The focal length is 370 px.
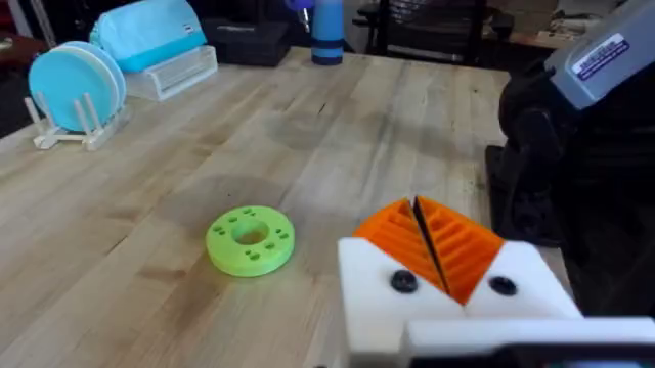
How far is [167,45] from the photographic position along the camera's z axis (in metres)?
0.69

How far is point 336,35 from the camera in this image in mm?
833

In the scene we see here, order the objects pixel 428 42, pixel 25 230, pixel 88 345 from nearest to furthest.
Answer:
1. pixel 88 345
2. pixel 25 230
3. pixel 428 42

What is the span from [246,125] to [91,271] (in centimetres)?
32.7

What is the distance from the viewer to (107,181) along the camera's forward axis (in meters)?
0.48

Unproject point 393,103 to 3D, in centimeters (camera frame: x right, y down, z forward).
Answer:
(12.9, -15.8, 69.9)

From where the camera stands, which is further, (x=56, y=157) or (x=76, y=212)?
(x=56, y=157)

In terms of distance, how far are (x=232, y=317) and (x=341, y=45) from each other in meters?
0.70

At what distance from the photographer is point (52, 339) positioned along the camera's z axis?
0.30 meters

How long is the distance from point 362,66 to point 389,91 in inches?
5.86

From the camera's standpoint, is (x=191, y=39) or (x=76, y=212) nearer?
(x=76, y=212)

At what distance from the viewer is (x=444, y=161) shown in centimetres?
54.1

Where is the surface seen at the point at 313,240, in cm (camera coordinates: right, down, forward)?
(-1.2, 5.7, 40.2)

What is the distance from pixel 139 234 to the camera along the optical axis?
40.2cm

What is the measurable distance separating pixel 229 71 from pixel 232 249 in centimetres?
56.5

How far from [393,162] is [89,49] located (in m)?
0.47

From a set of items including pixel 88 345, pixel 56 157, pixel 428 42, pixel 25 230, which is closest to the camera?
pixel 88 345

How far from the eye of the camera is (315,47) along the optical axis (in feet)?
2.78

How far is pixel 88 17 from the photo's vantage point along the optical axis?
1704mm

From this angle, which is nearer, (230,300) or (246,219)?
(230,300)

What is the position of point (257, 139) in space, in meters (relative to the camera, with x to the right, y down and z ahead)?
(-0.103, -0.074, 0.573)

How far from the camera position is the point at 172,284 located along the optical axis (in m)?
0.35

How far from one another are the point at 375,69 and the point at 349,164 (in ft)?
1.33
